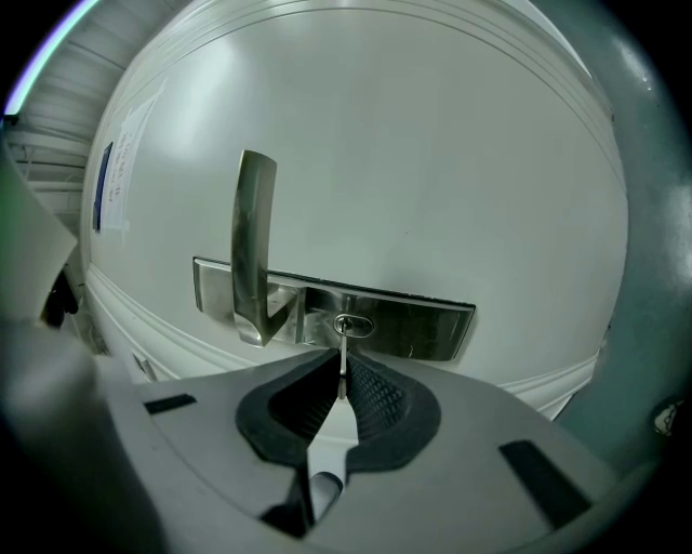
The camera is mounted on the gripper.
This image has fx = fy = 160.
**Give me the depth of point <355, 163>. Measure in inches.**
5.1 inches

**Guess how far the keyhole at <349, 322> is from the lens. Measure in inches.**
5.9 inches

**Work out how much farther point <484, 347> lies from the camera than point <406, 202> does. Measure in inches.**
1.0 inches

